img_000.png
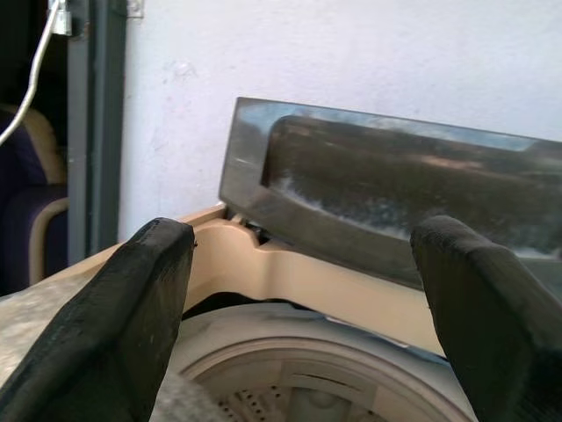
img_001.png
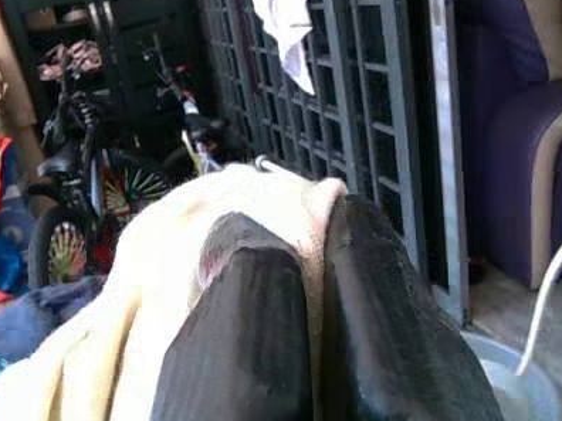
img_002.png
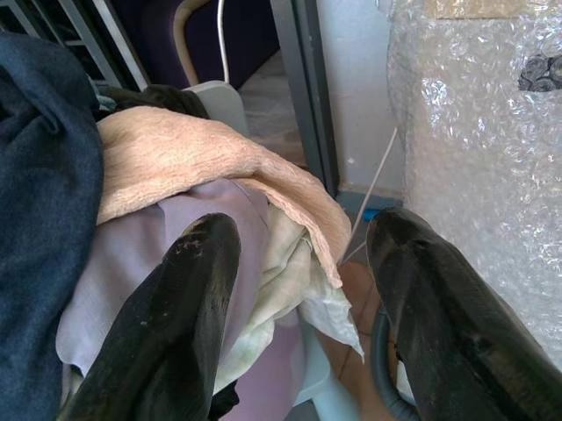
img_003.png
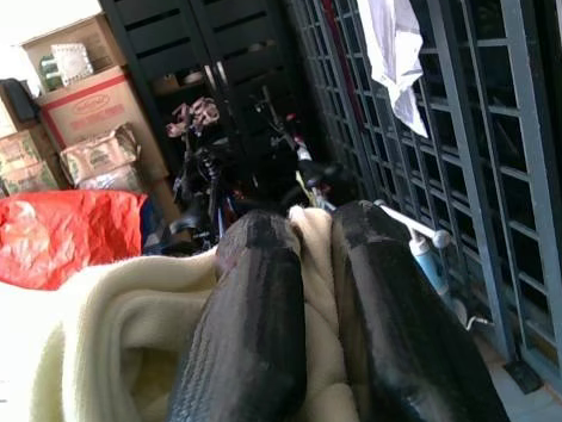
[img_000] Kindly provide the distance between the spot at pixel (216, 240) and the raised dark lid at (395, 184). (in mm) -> 212 mm.
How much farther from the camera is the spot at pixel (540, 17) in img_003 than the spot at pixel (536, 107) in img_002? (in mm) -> 702 mm.
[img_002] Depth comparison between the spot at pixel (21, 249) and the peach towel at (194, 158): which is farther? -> The peach towel at (194, 158).
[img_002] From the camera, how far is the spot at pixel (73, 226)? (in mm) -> 175 mm.
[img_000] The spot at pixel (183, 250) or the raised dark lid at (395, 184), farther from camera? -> The raised dark lid at (395, 184).
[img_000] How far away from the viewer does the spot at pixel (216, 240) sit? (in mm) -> 424 mm.
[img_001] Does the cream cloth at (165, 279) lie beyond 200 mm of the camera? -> No.
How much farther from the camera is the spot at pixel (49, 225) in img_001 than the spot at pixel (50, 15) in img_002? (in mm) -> 403 mm.
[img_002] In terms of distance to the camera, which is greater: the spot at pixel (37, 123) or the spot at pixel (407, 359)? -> The spot at pixel (37, 123).
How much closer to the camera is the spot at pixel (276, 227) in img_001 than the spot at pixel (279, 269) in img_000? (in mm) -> 335 mm.
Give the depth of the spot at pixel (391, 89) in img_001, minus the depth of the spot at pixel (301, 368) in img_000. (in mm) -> 706 mm.
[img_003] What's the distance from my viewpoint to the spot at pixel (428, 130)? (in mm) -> 1275 mm.
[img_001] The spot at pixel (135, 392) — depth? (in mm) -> 97 mm.
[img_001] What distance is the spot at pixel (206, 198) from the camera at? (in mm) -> 120 mm.
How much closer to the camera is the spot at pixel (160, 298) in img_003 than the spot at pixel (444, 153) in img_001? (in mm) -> 1228 mm.
